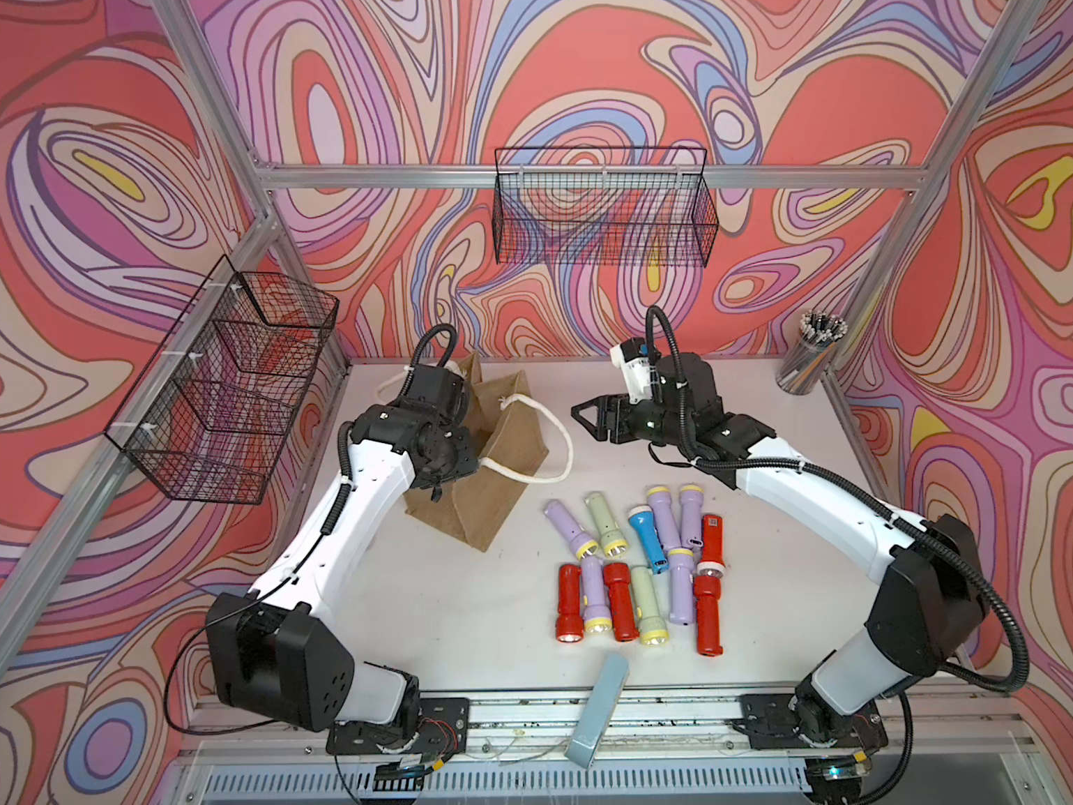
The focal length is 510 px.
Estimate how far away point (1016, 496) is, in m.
0.745
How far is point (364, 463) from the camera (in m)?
0.515
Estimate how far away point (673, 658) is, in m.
0.816
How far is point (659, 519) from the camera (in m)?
0.934
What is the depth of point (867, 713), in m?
0.755
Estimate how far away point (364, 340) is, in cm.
122.1
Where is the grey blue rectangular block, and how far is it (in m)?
(589, 735), 0.703 m
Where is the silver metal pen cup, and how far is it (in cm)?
(798, 373), 112.1 cm
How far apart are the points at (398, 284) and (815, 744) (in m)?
1.101
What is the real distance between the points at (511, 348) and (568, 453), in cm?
48.1
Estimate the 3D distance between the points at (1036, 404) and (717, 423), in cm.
47.6
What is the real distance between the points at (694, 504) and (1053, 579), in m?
0.497
